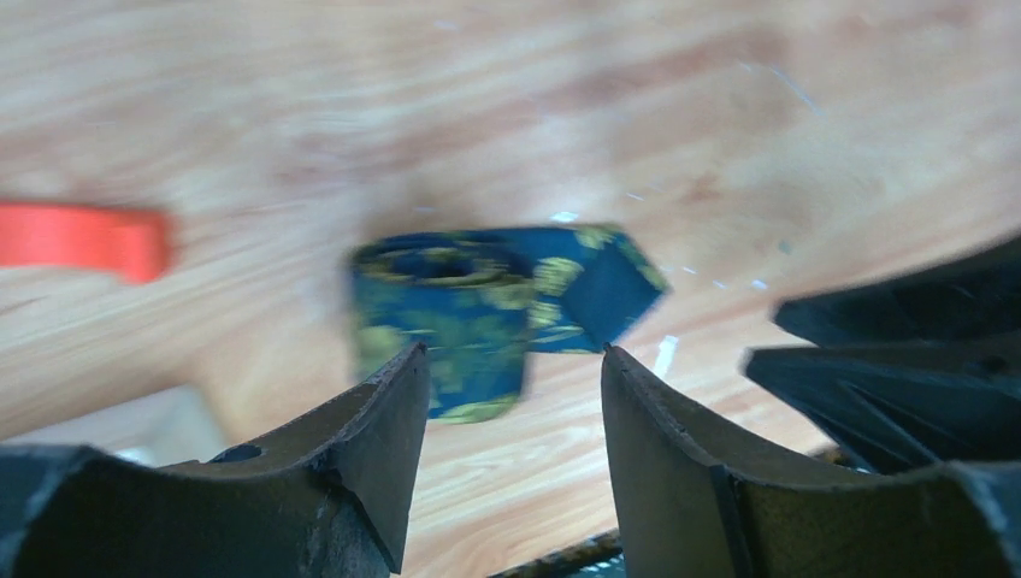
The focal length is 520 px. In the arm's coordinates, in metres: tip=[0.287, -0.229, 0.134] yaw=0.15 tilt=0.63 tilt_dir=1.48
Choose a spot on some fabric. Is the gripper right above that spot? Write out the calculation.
Fabric: at (497, 294)
Spot straight below the gripper: (495, 309)
Error right in the picture ~ 0.001 m
Error up in the picture ~ 0.006 m
Picture right, in the arm's axes = (cos(yaw), sin(yaw)) = (cos(0.15), sin(0.15)) = (0.989, 0.149)
Picture up, in the arm's axes = (-sin(yaw), cos(yaw)) = (-0.149, 0.989)
Move = error right * picture right + error up * picture up = 0.001 * (0.989, 0.149) + 0.006 * (-0.149, 0.989) = (0.000, 0.006) m
Target = tip + move = (0.287, -0.229) + (0.000, 0.006) = (0.287, -0.223) m
Length of the move = sqrt(0.000**2 + 0.006**2) = 0.006 m
Lined up (within 0.02 m)? 0.006 < 0.02, so yes
